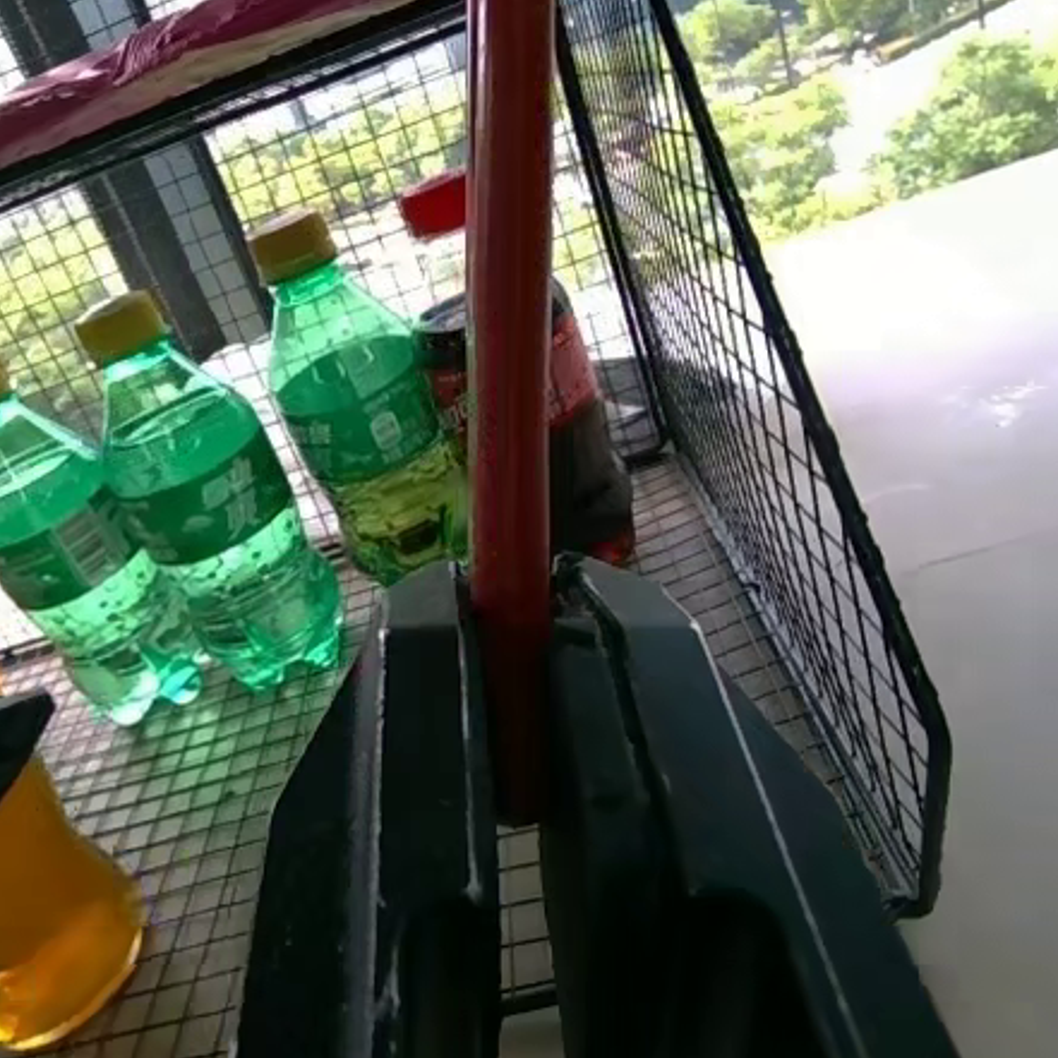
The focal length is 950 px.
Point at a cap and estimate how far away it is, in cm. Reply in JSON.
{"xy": [289, 245], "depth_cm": 33.9}
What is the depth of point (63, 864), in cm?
26.7
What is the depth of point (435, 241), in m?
0.333
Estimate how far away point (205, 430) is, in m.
0.337
